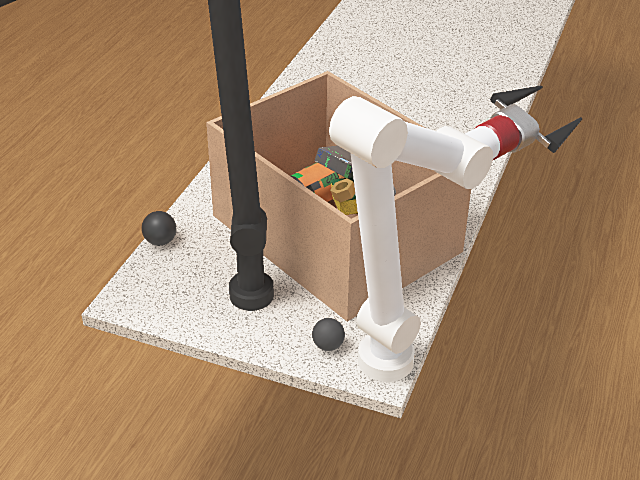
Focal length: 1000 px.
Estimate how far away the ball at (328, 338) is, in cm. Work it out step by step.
Real size ~ 5.4 cm
Opposite edges: (328, 318), (328, 350)
Size in pixels = 350 - 318 = 32 px
Depth = focal length * real size / size in pixels = 1000 * 5.4 / 32 = 168.8 cm
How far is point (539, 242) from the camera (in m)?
2.940
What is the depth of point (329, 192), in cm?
198.9
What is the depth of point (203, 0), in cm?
415.2
